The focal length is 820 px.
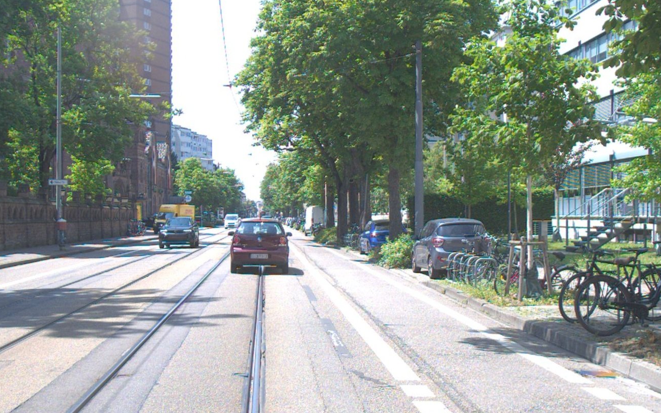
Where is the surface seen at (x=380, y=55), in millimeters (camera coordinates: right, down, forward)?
(1841, -5269, 30225)

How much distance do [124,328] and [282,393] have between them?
473cm

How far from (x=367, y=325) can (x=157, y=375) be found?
4.43 m

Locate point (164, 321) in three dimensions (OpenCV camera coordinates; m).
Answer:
(-2.50, 1.64, 12.22)

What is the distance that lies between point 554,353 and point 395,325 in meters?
2.61

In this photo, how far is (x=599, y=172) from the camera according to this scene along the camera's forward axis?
42045 mm

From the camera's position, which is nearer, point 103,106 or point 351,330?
point 351,330

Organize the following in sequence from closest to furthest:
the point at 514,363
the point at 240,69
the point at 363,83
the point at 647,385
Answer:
the point at 647,385 < the point at 514,363 < the point at 363,83 < the point at 240,69

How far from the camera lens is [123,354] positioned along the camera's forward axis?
30.8 ft

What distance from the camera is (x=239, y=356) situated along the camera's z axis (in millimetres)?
9123

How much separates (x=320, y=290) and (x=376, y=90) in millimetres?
12170

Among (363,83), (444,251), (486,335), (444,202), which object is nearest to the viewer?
(486,335)

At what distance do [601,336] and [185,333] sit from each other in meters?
5.30

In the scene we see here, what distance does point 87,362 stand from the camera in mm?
8758

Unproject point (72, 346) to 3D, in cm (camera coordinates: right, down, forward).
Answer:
(-313, 162, 981)

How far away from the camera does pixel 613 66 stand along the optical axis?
11.1 meters

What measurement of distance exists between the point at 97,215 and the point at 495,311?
44219 millimetres

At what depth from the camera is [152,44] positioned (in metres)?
51.2

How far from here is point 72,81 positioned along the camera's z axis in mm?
54216

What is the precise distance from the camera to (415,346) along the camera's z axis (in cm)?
1012

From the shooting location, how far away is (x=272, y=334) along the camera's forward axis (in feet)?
35.8

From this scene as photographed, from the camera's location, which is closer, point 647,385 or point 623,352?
point 647,385

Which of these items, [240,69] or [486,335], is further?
[240,69]
